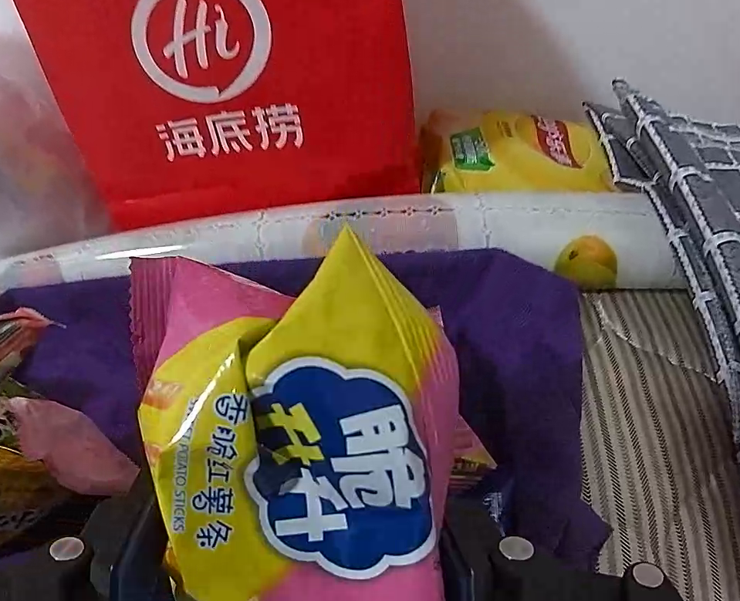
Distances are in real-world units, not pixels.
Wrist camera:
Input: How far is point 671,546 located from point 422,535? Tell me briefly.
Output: Just about 6.5 in.
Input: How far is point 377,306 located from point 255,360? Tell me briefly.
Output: Just about 0.9 in.
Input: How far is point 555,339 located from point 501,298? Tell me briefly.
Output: Just about 1.3 in.
